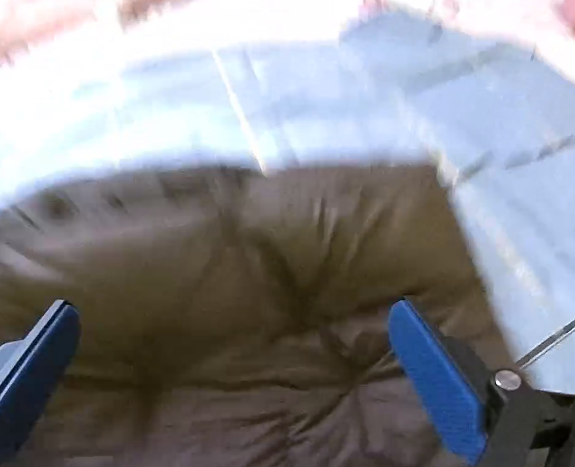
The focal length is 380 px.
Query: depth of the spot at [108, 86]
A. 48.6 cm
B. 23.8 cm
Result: A.
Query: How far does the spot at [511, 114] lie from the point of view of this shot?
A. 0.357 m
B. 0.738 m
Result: A.
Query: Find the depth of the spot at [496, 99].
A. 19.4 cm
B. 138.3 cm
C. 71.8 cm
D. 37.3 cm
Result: D.
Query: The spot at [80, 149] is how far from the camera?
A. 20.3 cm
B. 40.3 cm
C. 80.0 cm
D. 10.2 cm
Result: B.
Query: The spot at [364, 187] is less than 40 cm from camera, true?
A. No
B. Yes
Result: B.
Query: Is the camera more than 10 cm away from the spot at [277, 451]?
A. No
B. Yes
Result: B.
